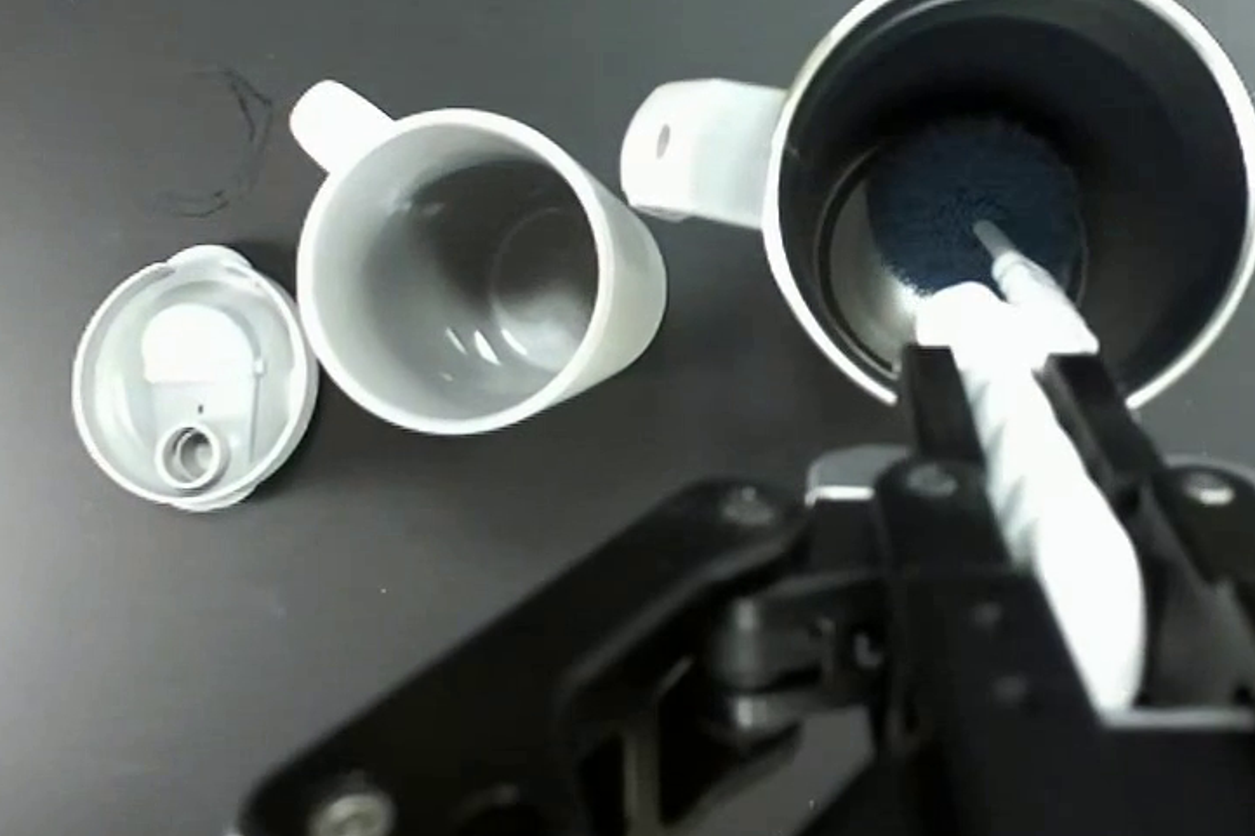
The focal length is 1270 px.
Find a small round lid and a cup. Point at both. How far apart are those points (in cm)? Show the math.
Small round lid: at (199, 369), depth ~ 46.0 cm
Cup: at (477, 259), depth ~ 44.4 cm
Offset in the image plane ~ 11.1 cm
Depth offset = 46.0 - 44.4 = 1.6 cm
Straight-line distance = sqrt(offset in the image plane**2 + depth offset**2) = sqrt(11.1**2 + 1.6**2) = 11.2 cm
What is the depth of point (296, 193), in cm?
47.2
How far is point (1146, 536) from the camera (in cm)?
12.7
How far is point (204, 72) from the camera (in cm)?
47.6
